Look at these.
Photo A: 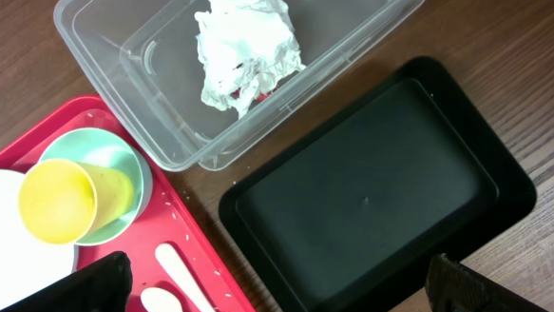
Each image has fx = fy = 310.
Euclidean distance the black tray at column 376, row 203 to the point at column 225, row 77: 21.0cm
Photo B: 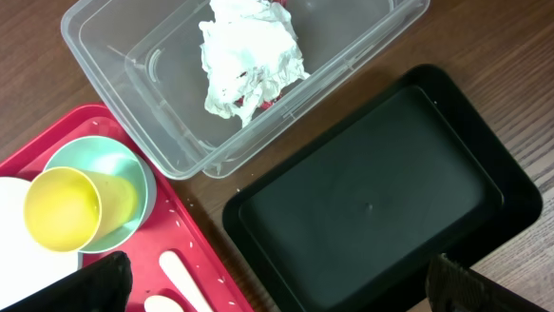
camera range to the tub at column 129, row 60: 35.7cm
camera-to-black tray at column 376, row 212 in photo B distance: 33.8cm
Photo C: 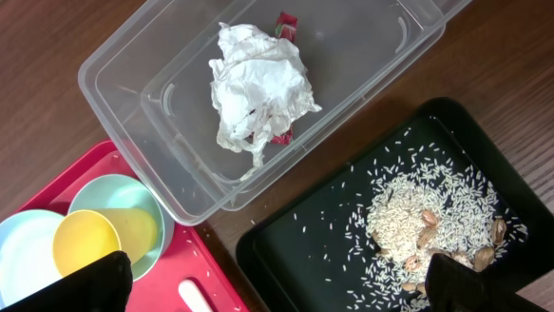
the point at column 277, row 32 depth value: 31.9cm
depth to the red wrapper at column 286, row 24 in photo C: 32.1cm
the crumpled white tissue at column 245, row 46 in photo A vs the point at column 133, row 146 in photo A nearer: The crumpled white tissue at column 245, row 46 in photo A
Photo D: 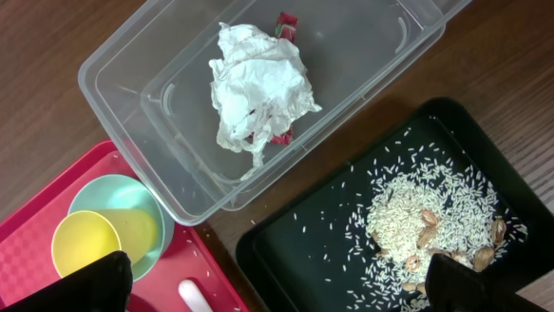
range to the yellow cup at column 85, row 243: 31.8cm
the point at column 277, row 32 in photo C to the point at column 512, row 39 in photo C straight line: 24.8cm
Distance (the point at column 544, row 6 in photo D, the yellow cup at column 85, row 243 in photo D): 53.6cm
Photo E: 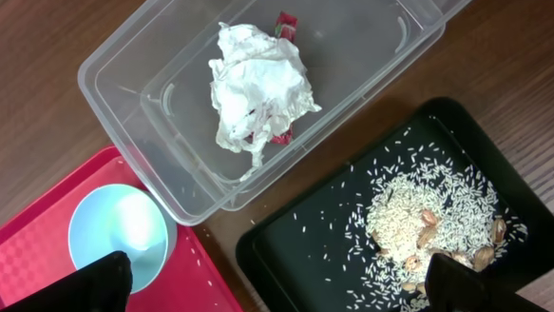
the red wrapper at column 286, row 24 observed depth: 32.1cm
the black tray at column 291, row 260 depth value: 34.9cm
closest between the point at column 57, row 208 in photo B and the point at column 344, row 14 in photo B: The point at column 57, row 208 in photo B
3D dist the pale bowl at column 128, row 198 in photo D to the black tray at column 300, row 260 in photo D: 21.8cm
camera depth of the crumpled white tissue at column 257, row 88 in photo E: 31.2cm
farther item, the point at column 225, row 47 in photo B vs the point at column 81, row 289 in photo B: The point at column 225, row 47 in photo B
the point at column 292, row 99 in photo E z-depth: 32.6cm
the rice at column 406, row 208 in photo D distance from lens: 33.0cm
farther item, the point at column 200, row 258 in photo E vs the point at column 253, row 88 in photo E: The point at column 200, row 258 in photo E
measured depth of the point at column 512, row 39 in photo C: 31.9cm
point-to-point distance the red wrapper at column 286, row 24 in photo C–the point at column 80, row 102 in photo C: 28.7cm
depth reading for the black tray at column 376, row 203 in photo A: 34.0cm
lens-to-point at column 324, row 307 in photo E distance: 34.3cm
